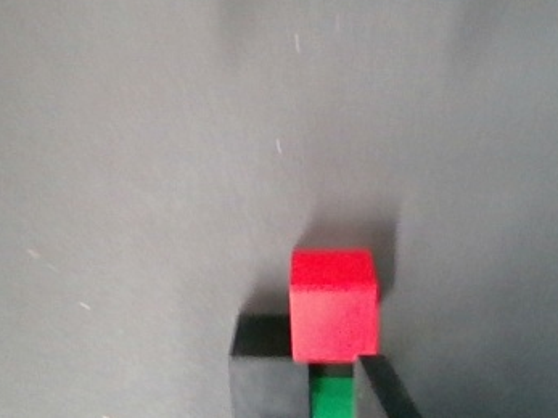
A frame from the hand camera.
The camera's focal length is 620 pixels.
**Question:** Any idea how wide the red cube is in inches?
**Answer:** 1.3 in

**Question:** Depth of the red cube from the viewer in inches?
**Answer:** 9.3 in

**Question:** What is the length of the red cube at its widest or tallest, whichever is longer in inches?
**Answer:** 1.9 in

